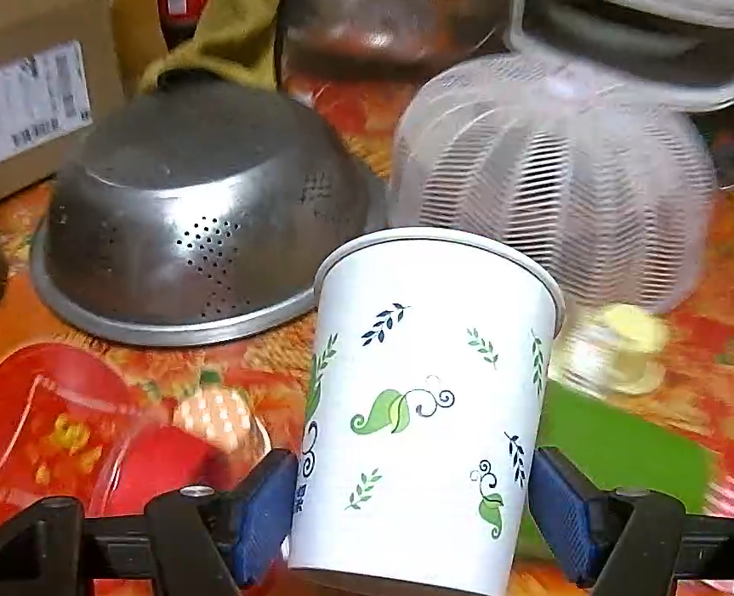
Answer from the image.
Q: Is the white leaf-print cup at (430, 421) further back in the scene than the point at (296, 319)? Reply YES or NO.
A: NO.
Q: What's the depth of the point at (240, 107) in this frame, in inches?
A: About 16.3 inches from the camera.
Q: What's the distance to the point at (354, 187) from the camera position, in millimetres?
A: Close to 423 millimetres.
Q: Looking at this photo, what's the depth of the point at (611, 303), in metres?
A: Maybe 0.343 metres.
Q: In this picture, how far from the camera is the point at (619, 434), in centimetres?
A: Maybe 22.9 centimetres.
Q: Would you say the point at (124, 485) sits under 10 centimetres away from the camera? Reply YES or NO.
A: NO.
